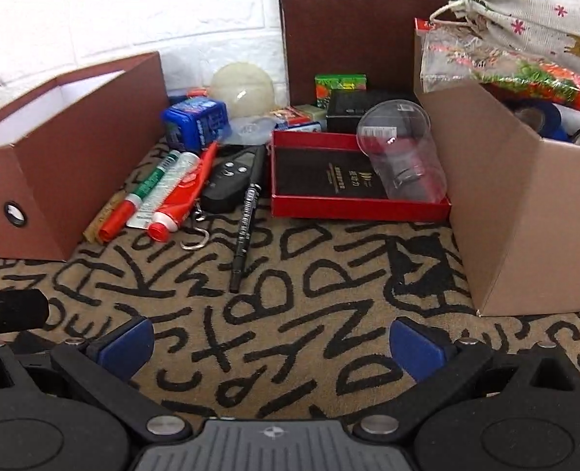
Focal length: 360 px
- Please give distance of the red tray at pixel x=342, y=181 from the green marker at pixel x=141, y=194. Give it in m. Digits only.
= 0.177
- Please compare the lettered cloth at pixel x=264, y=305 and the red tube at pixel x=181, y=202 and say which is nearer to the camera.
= lettered cloth
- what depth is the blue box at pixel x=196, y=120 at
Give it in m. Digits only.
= 0.352
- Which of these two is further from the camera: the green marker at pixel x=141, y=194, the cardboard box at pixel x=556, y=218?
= green marker
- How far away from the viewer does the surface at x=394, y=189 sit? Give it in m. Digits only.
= 0.259
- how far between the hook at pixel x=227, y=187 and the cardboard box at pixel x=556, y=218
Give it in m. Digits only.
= 0.237
